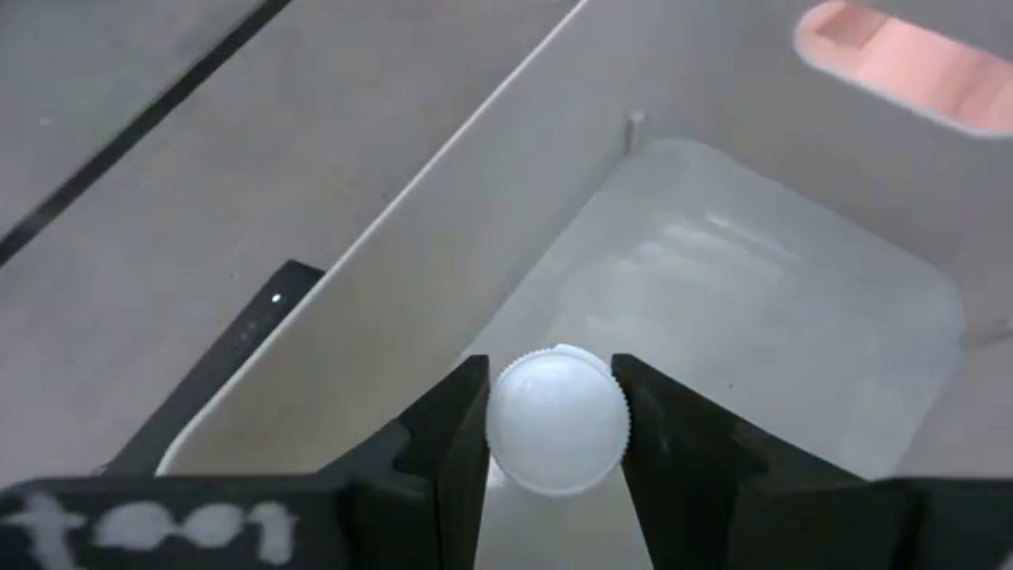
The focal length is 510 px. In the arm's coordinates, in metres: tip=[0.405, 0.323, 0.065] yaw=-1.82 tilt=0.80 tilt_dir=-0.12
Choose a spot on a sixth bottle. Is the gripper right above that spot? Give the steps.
Sixth bottle: pixel (556, 420)
Going straight down, the gripper lands at: (557, 379)
Offset right in the picture: about 0.000 m
Offset up in the picture: about -0.012 m
Picture right, in the arm's axes = (cos(yaw), sin(yaw)) = (cos(-1.82), sin(-1.82)) = (-0.247, -0.969)
Picture up, in the arm's axes = (-sin(yaw), cos(yaw)) = (0.969, -0.247)
Move = offset right * picture right + offset up * picture up = 0.000 * (-0.247, -0.969) + (-0.012) * (0.969, -0.247) = (-0.012, 0.003) m
Goal = tip + move = (0.405, 0.323) + (-0.012, 0.003) = (0.393, 0.326) m
Distance to move = sqrt((-0.012)^2 + 0.003^2) = 0.012 m
Lined up (within 0.02 m)? 0.012 < 0.02, so yes
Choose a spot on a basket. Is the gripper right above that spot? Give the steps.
Basket: pixel (762, 319)
Going straight down, the gripper lands at: (557, 379)
Offset right in the picture: about 0.064 m
Offset up in the picture: about 0.033 m
Picture right, in the arm's axes = (cos(yaw), sin(yaw)) = (cos(-1.82), sin(-1.82)) = (-0.247, -0.969)
Picture up, in the arm's axes = (-sin(yaw), cos(yaw)) = (0.969, -0.247)
Move = offset right * picture right + offset up * picture up = 0.064 * (-0.247, -0.969) + 0.033 * (0.969, -0.247) = (0.016, -0.070) m
Goal = tip + move = (0.405, 0.323) + (0.016, -0.070) = (0.421, 0.253) m
Distance to move = sqrt(0.016^2 + (-0.070)^2) = 0.072 m
Lined up (within 0.02 m)? 0.072 >= 0.02, so no
